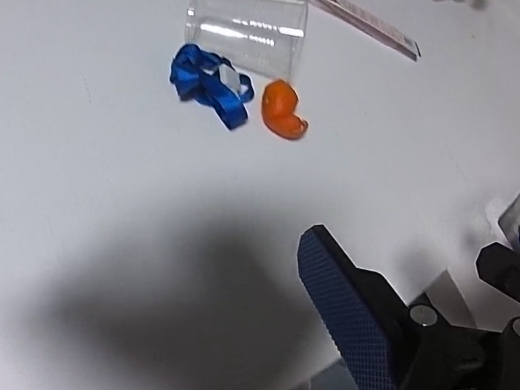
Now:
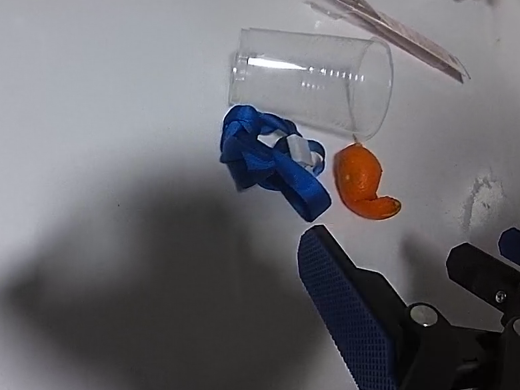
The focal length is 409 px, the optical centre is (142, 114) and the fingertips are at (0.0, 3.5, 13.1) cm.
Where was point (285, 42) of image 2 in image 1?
[225, 1]
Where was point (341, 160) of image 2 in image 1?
[266, 91]
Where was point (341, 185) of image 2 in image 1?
[263, 108]
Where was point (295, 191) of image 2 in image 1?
[219, 103]
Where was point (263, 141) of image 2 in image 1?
[204, 70]
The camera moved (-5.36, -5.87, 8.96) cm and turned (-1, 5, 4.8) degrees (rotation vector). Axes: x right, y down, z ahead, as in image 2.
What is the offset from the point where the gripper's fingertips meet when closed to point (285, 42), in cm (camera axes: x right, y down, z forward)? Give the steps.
Match in image 1: (225, 1)
Lens distortion: small
Without the rotation = (225, 1) rotated by (1, -5, -4.8) degrees = (179, -10)
Parallax in x = 179 - 285 = -106 px
Pixels from centre = 179 - 142 = 37 px
Depth = (focal length * move right - pixels from centre * move ahead) / parallax = (409 * (-5.36) - 37 * 8.96) / (-106) = (-2192.24 - 331.52) / (-106) = -2523.76 / (-106) = 23.8 cm
Right of the camera ~ 8.8 cm
Down from the camera ~ -4.4 cm
Offset = (right, down, depth) - fingertips = (8.8, -4.4, 23.8) - (0.0, 3.5, 13.1) = (8.8, -7.9, 10.7) cm
Would the fingertips close on that exact spot? no
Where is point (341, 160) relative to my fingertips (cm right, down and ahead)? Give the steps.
Match in image 1: (266, 91)
Lens distortion: too large to triangulate
Depth by eye ~ 22.5 cm
Right of the camera ~ 12.0 cm
Down from the camera ~ 2.8 cm
Offset = (right, down, depth) - fingertips = (12.0, 2.8, 22.5) - (0.0, 3.5, 13.1) = (12.0, -0.7, 9.4) cm
Would the fingertips close on that exact spot? no
